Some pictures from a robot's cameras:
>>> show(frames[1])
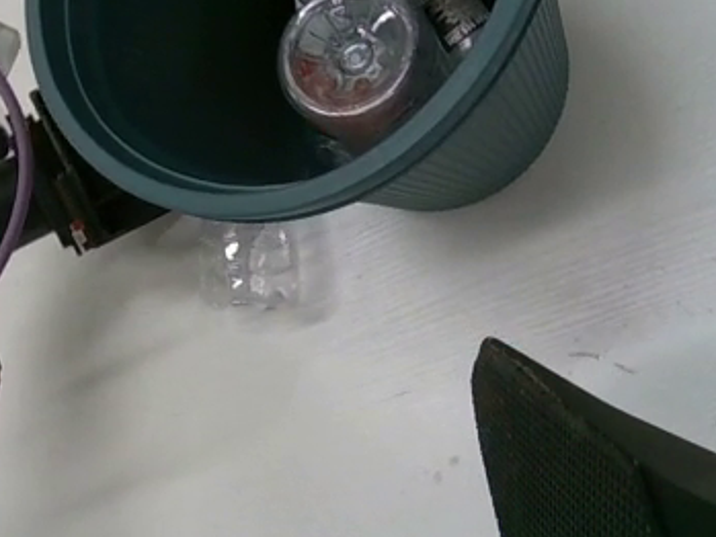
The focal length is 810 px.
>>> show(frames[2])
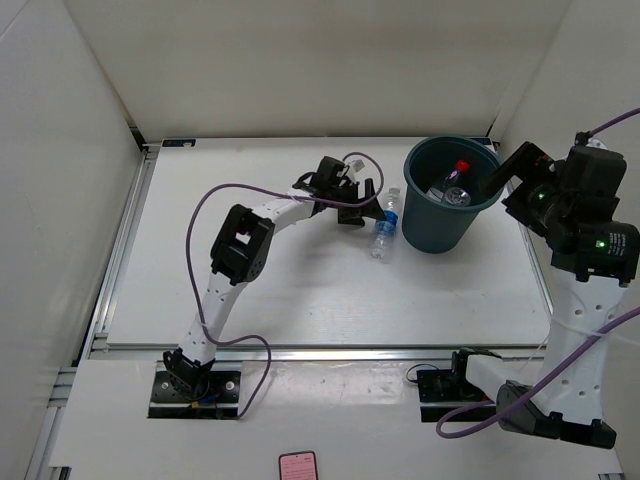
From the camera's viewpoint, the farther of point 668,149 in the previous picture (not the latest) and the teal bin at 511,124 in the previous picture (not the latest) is point 668,149 in the previous picture (not the latest).
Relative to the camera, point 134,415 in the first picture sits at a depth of 60.0 cm.
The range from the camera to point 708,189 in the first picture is 46.7 cm.
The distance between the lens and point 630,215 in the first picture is 48.2 cm.
